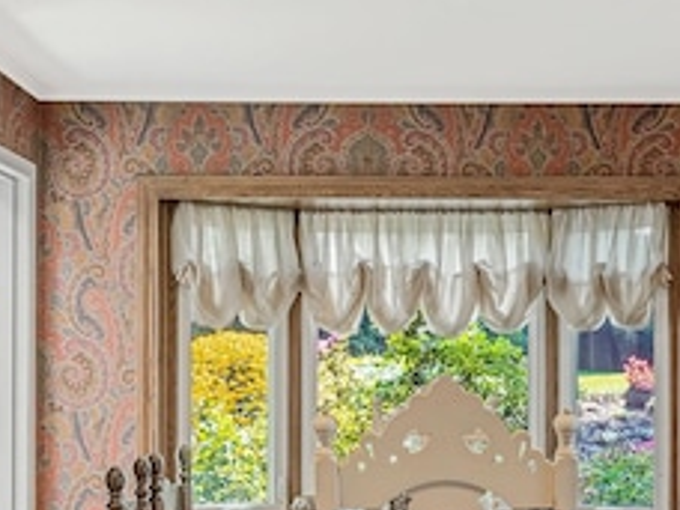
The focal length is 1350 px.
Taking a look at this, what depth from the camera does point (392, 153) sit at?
19.1ft

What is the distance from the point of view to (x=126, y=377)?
19.0ft

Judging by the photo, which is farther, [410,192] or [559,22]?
[410,192]

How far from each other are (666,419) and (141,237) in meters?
2.41

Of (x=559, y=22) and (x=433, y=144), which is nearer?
(x=559, y=22)

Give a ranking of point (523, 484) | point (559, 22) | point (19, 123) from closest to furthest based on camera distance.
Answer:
point (523, 484), point (559, 22), point (19, 123)

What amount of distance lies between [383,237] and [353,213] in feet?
0.56

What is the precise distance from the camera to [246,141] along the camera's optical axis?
5874mm

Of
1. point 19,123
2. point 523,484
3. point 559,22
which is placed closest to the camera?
point 523,484

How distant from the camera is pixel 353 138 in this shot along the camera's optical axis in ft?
19.1

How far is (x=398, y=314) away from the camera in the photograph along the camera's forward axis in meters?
6.01

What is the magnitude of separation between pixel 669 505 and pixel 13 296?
292 cm

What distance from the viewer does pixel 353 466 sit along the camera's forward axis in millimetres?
2706

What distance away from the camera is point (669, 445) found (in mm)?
5800

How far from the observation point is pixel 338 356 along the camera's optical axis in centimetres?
612

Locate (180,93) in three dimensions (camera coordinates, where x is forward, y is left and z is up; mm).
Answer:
(5789, 656, 662)

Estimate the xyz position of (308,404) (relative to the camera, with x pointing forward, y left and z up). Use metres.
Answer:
(6.09, 0.14, -0.67)

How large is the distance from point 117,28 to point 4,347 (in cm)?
157

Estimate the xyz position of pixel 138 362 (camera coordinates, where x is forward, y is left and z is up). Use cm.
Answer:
(578, 84, -46)

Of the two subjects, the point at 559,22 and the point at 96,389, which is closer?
the point at 559,22

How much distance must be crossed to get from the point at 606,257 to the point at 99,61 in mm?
2295

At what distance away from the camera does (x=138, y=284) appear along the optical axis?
5.83m

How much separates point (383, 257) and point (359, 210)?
24cm
